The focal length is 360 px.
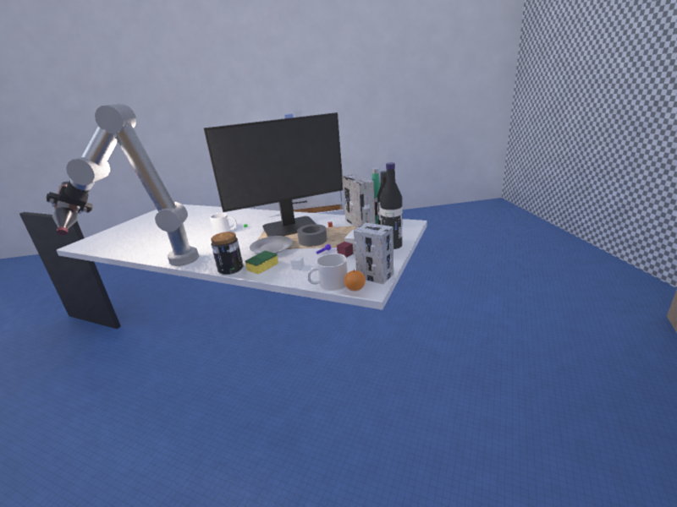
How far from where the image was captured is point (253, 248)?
4.519ft

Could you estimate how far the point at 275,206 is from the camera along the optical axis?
2.802 metres

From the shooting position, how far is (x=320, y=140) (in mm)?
1490

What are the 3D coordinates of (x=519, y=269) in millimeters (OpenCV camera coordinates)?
(1313, 120, 2638)

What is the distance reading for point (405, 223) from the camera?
1.527 metres

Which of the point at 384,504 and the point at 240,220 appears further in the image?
the point at 240,220

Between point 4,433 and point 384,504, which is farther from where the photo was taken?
point 4,433

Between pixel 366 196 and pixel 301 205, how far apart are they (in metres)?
1.459

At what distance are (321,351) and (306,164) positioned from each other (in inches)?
41.16

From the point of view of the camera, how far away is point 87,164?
43.72 inches

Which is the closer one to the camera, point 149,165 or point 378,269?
point 378,269

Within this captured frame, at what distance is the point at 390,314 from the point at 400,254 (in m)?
1.079

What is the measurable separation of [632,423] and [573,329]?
618mm

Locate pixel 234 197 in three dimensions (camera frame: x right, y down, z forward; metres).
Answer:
(-0.414, -0.225, 1.451)

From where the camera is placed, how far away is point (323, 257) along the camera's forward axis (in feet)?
3.696

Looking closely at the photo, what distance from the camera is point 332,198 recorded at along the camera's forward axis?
2.834 m

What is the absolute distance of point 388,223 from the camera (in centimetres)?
126.7

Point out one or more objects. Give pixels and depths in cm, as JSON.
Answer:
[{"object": "box", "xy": [374, 252], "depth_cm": 106.2}, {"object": "cube", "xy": [345, 248], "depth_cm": 126.1}, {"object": "jar", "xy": [227, 253], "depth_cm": 119.5}]
